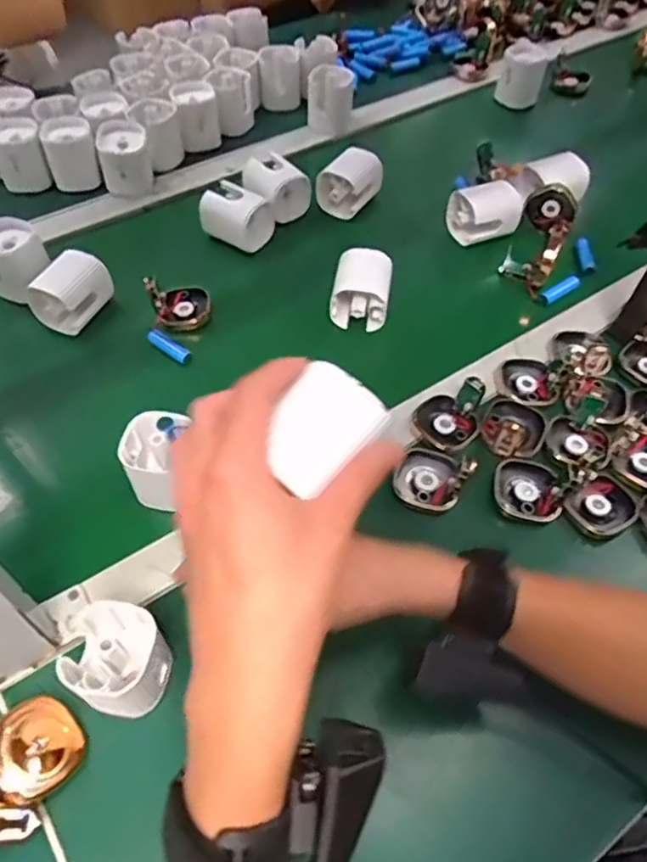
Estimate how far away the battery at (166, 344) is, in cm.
61.0
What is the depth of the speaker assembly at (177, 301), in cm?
63.1
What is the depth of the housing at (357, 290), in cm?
63.0
